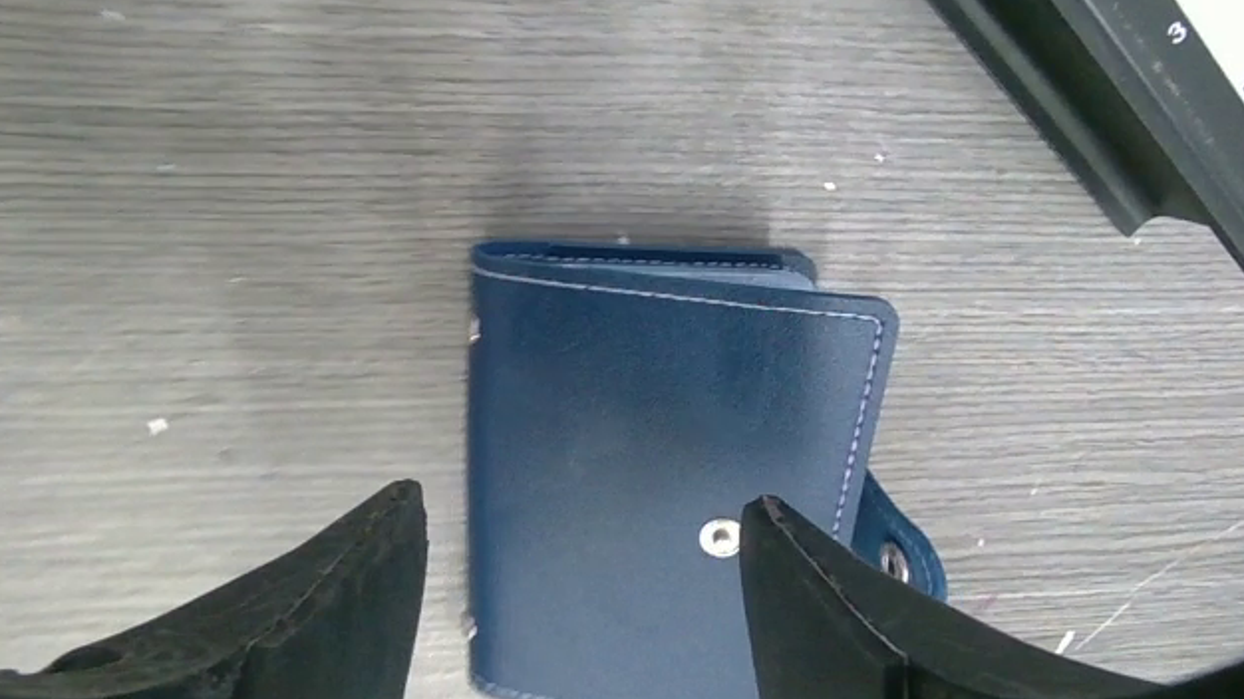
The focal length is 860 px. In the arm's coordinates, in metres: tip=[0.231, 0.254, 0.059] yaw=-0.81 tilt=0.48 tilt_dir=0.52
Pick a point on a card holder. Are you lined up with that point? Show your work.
Card holder: pixel (678, 374)
Spot straight below the gripper: (568, 448)
Gap right in the picture ≈ 0.022 m
Gap up in the picture ≈ 0.017 m
Picture right, in the arm's axes = (cos(yaw), sin(yaw)) = (cos(-0.81), sin(-0.81)) = (0.689, -0.724)
Picture up, in the arm's axes = (-sin(yaw), cos(yaw)) = (0.724, 0.689)
Move = gap right × picture right + gap up × picture up = 0.022 × (0.689, -0.724) + 0.017 × (0.724, 0.689) = (0.027, -0.004) m
Goal = tip + move = (0.231, 0.254) + (0.027, -0.004) = (0.258, 0.250) m
Distance to move = √(0.027² + (-0.004)²) = 0.027 m
Lined up (within 0.02 m)? 0.027 ≥ 0.02, so no
